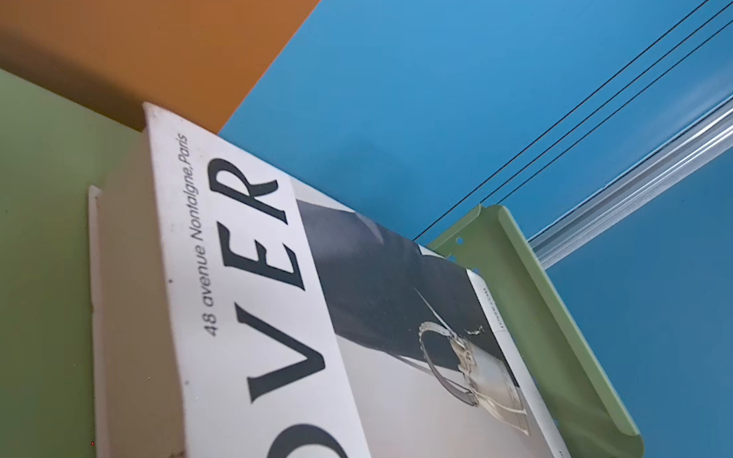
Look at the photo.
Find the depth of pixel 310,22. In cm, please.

29.9

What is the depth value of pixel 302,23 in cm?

29.6

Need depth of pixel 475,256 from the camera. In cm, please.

35.6

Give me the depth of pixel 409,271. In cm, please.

24.0

